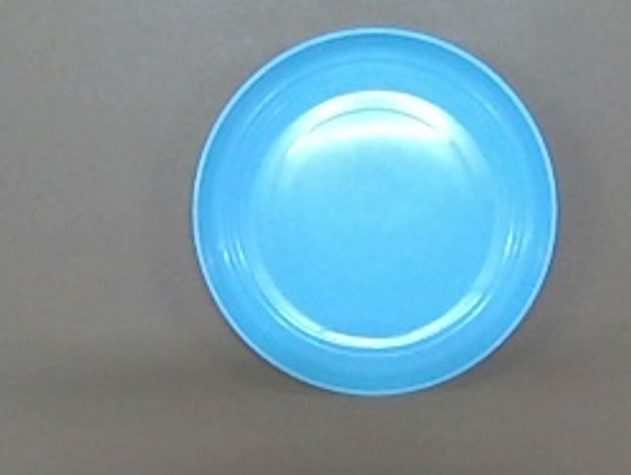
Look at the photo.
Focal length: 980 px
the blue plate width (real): 19.6 cm
